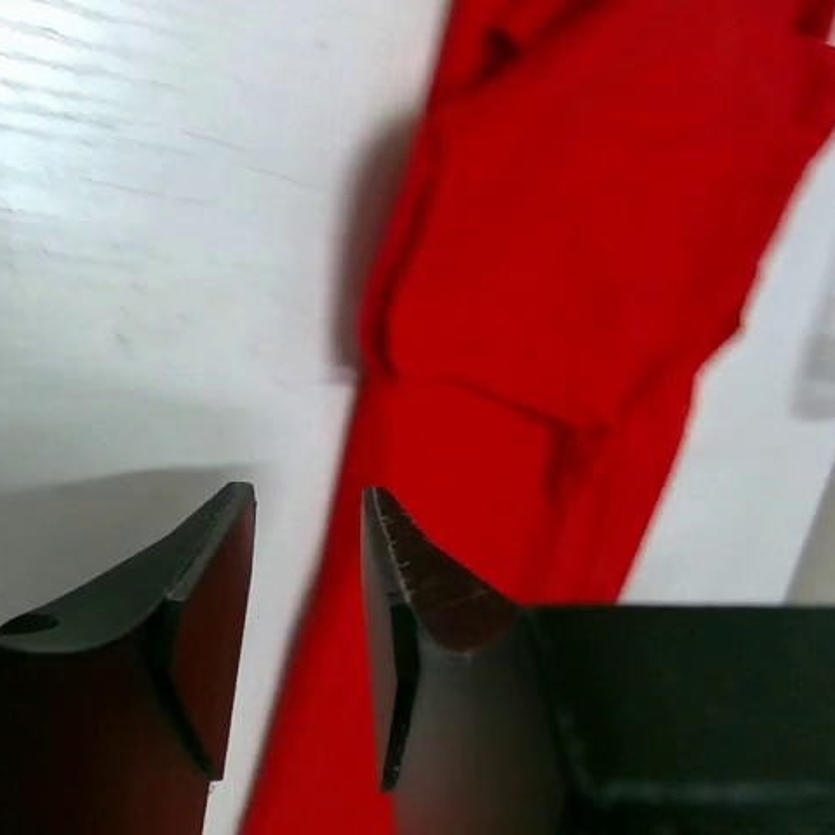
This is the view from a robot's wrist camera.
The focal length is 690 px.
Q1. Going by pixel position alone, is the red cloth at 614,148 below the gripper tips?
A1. No.

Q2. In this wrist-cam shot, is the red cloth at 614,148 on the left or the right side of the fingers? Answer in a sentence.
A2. To line up with the red cloth at 614,148, the gripper must shift right.

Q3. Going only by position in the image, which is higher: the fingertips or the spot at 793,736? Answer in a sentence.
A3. In the image, the fingertips appear higher than the spot at 793,736.

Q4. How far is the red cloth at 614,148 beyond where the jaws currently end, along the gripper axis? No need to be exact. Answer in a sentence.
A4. The red cloth at 614,148 lies ahead of the gripper tips, along the gripper axis, by 13 centimetres.

